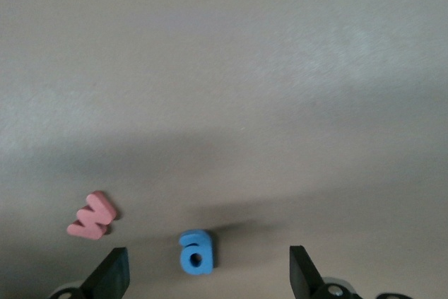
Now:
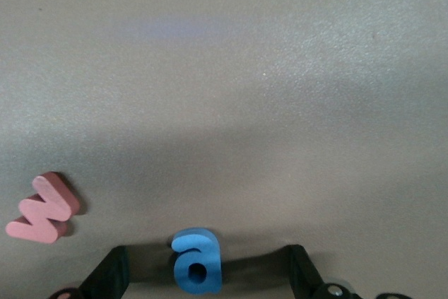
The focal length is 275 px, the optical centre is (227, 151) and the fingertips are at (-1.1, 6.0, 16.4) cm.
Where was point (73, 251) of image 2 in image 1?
[111, 244]
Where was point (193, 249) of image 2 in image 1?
[193, 243]
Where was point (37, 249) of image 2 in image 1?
[85, 243]
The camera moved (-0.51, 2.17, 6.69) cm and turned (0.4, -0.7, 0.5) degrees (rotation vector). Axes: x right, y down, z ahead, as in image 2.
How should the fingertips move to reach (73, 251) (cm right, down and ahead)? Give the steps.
In image 1: (111, 244)
Lens distortion: small
Corrected for the turn = (111, 244) rotated by (-0.4, 0.7, -0.5) degrees = (115, 247)
Disparity in x = 115 - 73 = 42 px
Pixels from centre = 115 - 227 = -112 px
Depth = (focal length * move right - pixels from centre * move ahead) / disparity = (275 * (-0.51) - (-112) * 6.69) / 42 = (-140.25 - (-749.28)) / 42 = 609.03 / 42 = 14.5 cm
Right of the camera: about -8.2 cm
Down from the camera: about 5.4 cm
From the fingertips = (right, down, depth) - fingertips = (-8.2, 5.4, 14.5) - (-1.1, 6.0, 16.4) = (-7.1, -0.6, -1.9) cm
Between the fingers? no
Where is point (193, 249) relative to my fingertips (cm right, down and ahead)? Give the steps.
In image 1: (193, 243)
Lens distortion: small
Corrected for the turn = (193, 243) rotated by (-0.4, 0.7, -0.5) degrees = (197, 245)
Disparity in x = 197 - 193 = 4 px, too small to triangulate
Depth by eye: about 13.9 cm
Right of the camera = (x - centre x) * depth / focal length = (193 - 227) * 13.9 / 275 = -1.7 cm
Down from the camera = (y - centre y) * depth / focal length = (249 - 151) * 13.9 / 275 = 5.0 cm
From the fingertips = (right, down, depth) - fingertips = (-1.7, 5.0, 13.9) - (-1.1, 6.0, 16.4) = (-0.6, -1.0, -2.5) cm
Between the fingers? maybe
